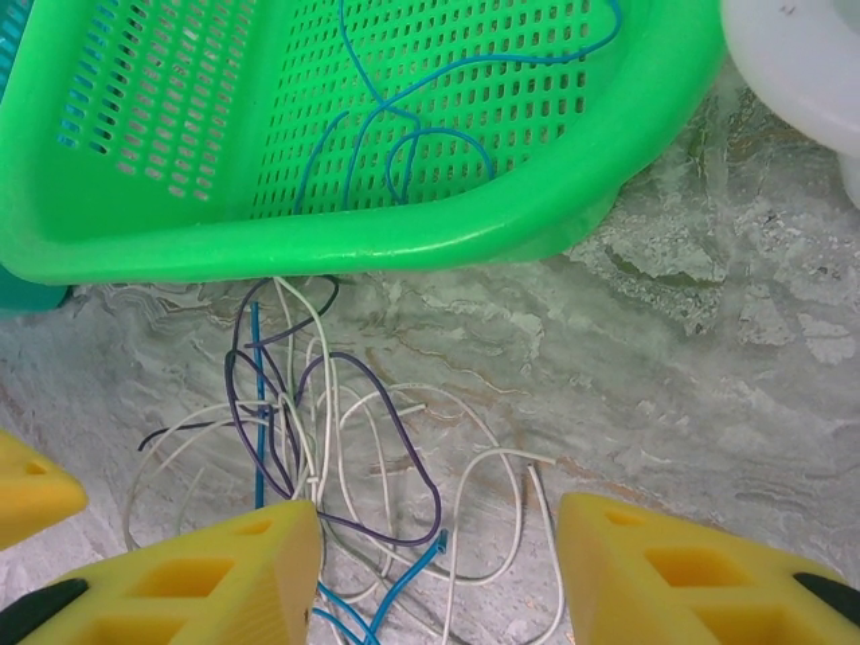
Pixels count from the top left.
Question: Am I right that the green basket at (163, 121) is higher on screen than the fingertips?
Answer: Yes

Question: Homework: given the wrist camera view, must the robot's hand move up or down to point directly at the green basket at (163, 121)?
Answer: Up

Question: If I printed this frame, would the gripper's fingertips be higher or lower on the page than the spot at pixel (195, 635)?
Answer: Higher

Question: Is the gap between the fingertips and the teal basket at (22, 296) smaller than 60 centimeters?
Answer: Yes

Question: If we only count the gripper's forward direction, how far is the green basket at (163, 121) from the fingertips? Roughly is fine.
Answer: 20 centimeters

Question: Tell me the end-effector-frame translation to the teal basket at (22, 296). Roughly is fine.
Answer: Left: 24 centimeters, down: 4 centimeters, forward: 21 centimeters

